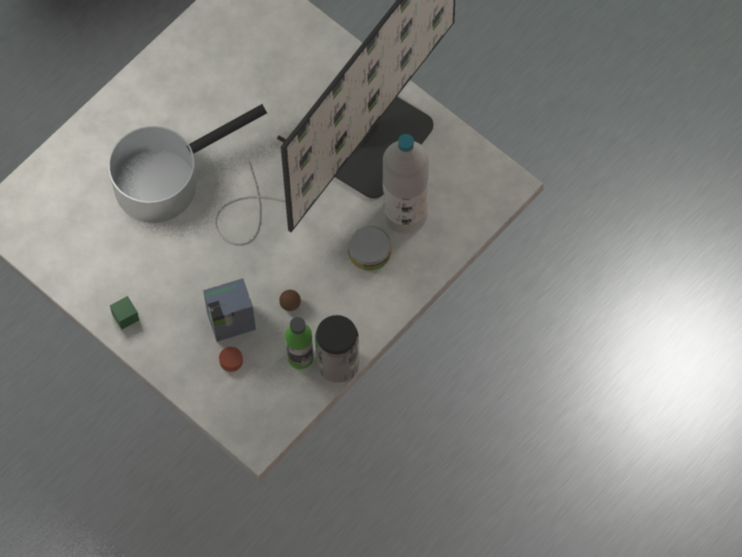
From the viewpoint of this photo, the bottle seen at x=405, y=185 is 4.87 m away.
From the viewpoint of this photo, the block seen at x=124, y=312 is 4.96 m away.
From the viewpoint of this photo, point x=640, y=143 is 6.19 m away.
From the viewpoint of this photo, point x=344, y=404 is 5.91 m away.
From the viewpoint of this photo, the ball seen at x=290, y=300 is 4.96 m away.
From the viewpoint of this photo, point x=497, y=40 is 6.31 m away.
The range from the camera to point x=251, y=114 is 5.04 m.
